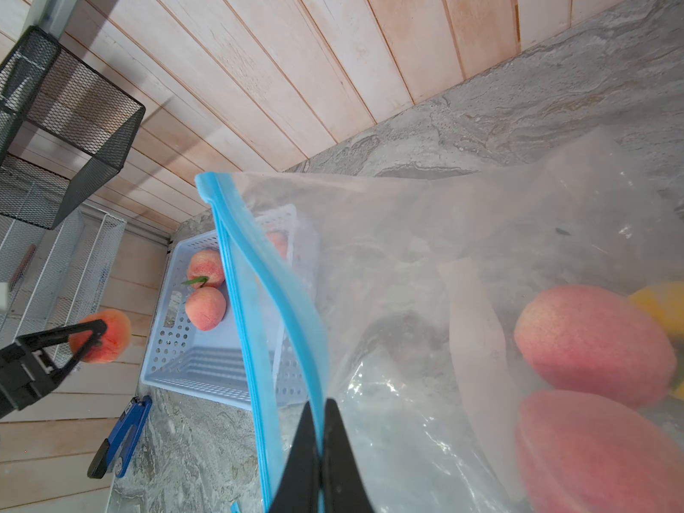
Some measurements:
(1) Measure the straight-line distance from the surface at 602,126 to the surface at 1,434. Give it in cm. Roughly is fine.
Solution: Looks like 107 centimeters.
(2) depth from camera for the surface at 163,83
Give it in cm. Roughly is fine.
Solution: Roughly 43 centimeters from the viewpoint.
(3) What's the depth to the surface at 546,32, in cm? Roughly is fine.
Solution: Maybe 36 centimeters.
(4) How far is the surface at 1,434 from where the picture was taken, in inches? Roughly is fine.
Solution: Roughly 21 inches from the viewpoint.
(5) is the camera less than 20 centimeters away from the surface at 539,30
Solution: no
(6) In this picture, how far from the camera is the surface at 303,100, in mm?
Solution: Its depth is about 458 millimeters.
